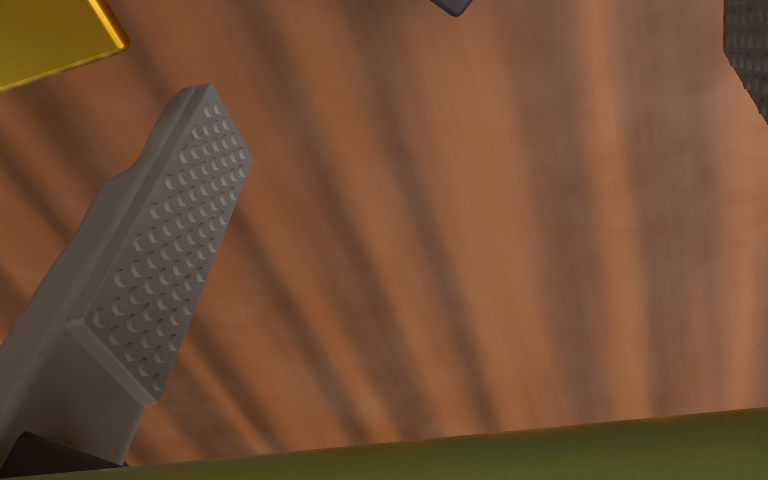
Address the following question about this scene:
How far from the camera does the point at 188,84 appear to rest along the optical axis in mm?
275

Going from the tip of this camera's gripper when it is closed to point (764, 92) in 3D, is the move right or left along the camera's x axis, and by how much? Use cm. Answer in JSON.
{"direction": "right", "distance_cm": 4.9}

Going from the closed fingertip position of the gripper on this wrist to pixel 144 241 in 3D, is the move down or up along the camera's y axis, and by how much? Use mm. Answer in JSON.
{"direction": "down", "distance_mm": 37}

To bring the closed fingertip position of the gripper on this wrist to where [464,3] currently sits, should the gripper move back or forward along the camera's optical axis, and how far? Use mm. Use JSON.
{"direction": "forward", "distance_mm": 72}

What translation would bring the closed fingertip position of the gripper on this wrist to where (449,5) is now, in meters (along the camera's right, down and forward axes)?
(0.006, -0.039, 0.073)

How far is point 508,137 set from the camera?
278mm

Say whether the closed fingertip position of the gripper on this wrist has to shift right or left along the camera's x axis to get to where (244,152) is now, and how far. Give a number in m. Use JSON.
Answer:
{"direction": "left", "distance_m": 0.048}

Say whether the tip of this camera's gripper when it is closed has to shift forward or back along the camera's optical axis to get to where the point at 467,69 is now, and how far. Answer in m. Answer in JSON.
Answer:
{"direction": "forward", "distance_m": 0.119}

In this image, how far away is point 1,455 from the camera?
85mm

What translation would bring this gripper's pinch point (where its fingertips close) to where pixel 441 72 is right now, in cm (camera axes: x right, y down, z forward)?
(0.8, -2.9, 12.0)

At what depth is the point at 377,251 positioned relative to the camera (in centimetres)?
32.6

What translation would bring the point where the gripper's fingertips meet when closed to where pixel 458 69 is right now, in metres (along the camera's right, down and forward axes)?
(0.014, -0.030, 0.119)

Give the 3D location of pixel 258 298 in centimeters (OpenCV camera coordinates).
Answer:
(-6.7, 3.1, 35.5)

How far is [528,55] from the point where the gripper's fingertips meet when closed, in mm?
124

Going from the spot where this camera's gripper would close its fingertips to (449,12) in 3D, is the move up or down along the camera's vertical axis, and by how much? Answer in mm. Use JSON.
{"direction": "up", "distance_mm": 37}

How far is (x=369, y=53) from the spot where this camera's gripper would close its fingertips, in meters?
0.125

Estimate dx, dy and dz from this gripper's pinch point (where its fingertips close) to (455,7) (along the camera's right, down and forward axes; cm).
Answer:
(0.8, -3.8, 7.3)
